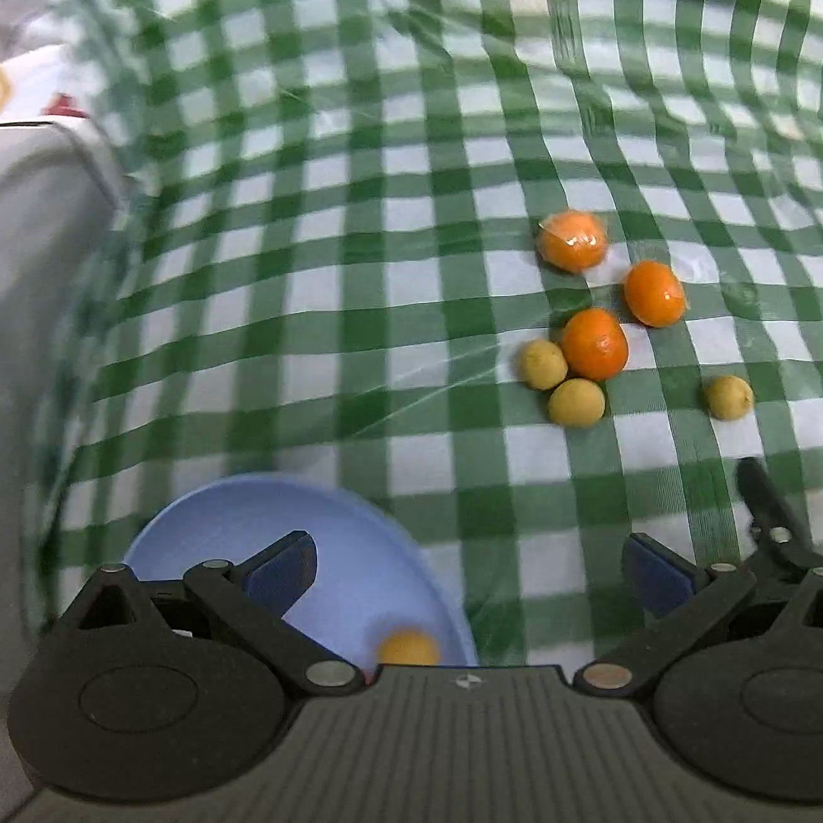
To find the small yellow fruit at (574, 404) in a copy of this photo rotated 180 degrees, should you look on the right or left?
Left.
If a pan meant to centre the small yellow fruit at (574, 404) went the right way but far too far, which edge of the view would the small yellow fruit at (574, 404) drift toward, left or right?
Left.
